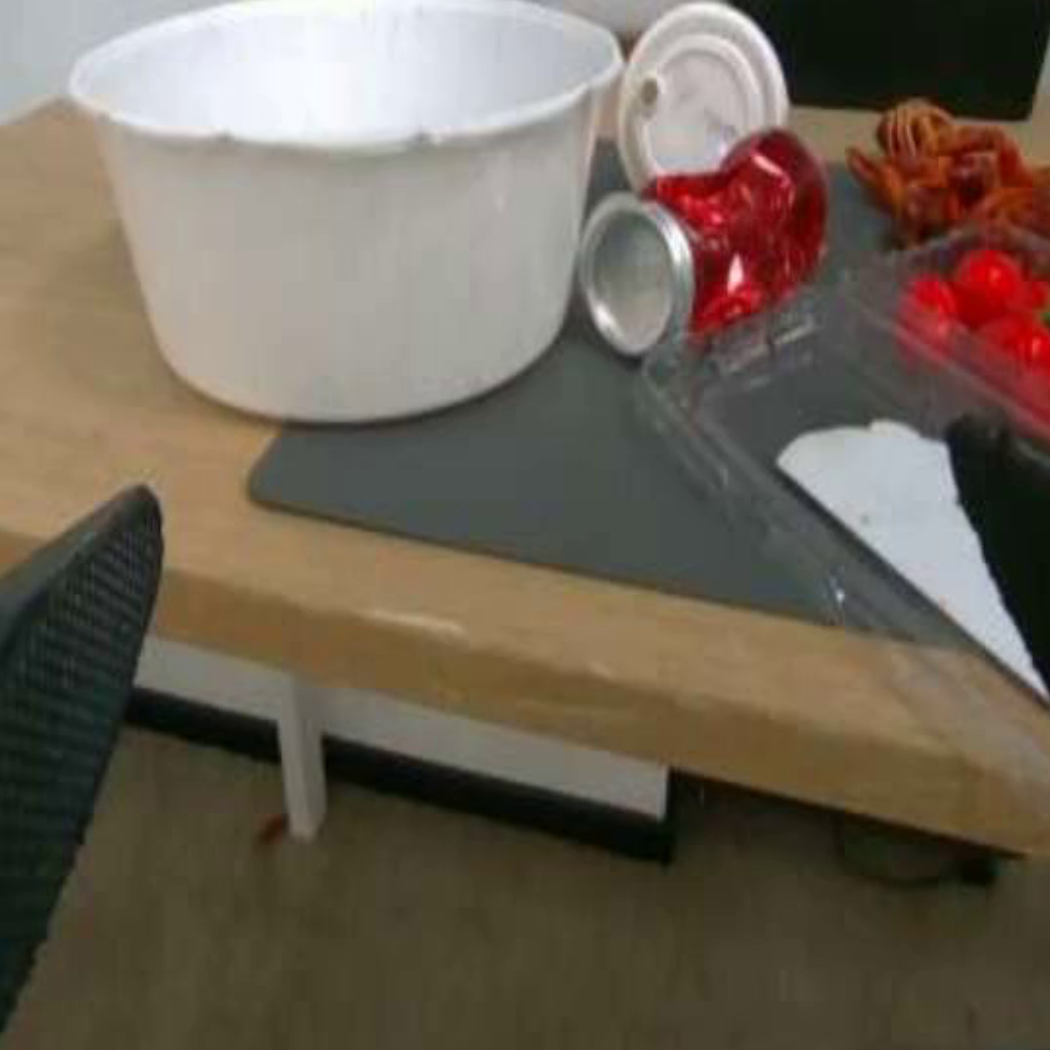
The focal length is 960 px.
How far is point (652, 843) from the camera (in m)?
1.213
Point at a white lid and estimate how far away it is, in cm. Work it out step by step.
Location: (700, 85)
Edges: (621, 108), (779, 64)
Span in the image = sqrt((779 - 621)^2 + (108 - 64)^2) = 164 px
Actual span: about 8.0 cm
Depth = focal length * actual span / span in the image = 960 * 8.0 / 164 = 46.8 cm
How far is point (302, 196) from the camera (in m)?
0.314
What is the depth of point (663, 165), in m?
0.497
